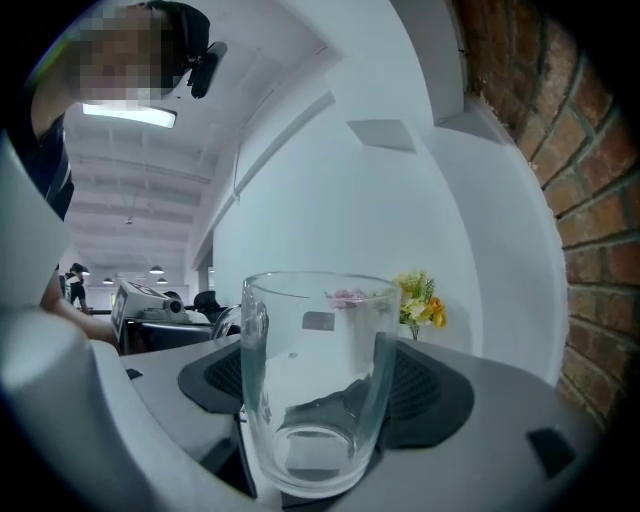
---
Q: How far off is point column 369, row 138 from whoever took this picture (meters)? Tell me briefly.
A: Roughly 0.463 m from the viewpoint.
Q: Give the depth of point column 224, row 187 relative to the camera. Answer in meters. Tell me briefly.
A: The depth is 1.554 m.
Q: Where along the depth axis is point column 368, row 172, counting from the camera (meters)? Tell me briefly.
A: That's 0.514 m.
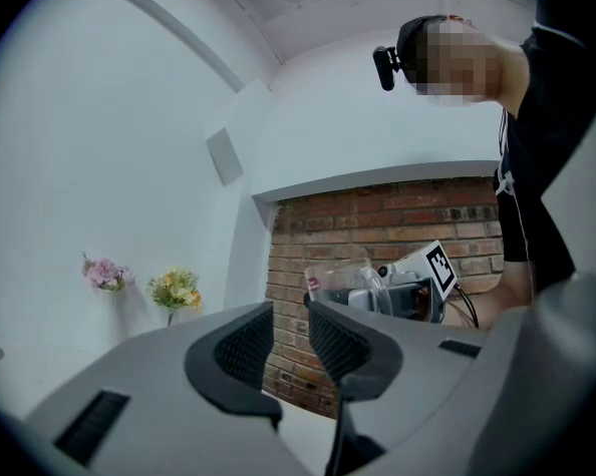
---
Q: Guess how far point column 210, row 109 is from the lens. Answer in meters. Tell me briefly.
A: It's about 0.527 m away.
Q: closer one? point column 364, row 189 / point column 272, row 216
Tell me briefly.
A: The closer one is point column 364, row 189.
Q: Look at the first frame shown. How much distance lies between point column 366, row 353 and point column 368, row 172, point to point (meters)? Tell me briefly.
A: approx 0.607 m
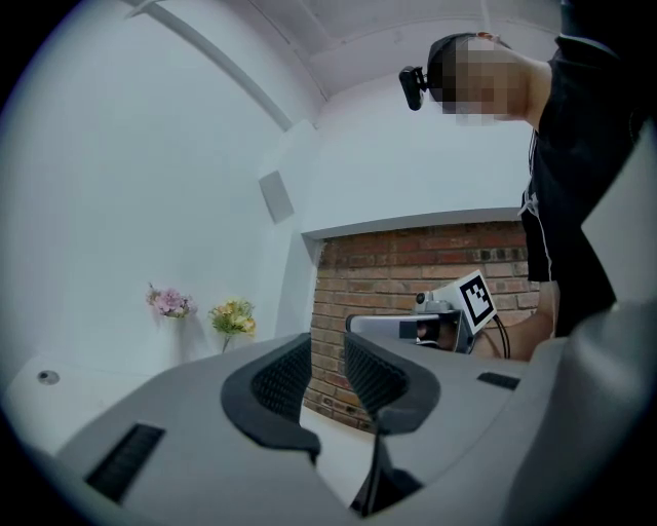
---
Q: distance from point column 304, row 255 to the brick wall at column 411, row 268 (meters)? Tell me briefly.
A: Around 0.464 m.
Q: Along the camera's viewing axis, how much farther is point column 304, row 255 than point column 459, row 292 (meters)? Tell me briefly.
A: 0.570 m, approximately.
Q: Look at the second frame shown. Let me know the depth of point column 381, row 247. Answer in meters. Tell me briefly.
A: Depth: 0.467 m.
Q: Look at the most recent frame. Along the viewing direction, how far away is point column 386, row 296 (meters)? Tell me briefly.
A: 0.573 m or so.
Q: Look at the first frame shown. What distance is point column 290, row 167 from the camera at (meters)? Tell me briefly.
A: It's about 0.827 m away.
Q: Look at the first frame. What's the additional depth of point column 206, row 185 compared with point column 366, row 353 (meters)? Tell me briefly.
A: It's 2.410 m farther away.
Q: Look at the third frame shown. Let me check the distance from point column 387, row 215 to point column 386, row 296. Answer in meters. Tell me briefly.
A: approx 0.305 m
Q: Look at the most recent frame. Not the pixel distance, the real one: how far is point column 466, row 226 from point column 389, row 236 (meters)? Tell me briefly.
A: That's roughly 0.320 m.
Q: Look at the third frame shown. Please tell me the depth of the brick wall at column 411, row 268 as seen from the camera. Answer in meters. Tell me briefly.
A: Its depth is about 0.555 m.
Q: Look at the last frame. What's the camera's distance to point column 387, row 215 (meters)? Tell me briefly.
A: 0.514 m from the camera.
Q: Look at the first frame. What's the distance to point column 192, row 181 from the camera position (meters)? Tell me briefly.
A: Somewhere near 2.353 m.
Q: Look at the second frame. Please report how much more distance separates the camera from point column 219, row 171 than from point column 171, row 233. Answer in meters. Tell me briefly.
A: About 0.171 m further away.
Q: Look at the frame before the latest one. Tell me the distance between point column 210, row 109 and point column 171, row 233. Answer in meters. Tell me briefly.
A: Straight line: 0.617 m.
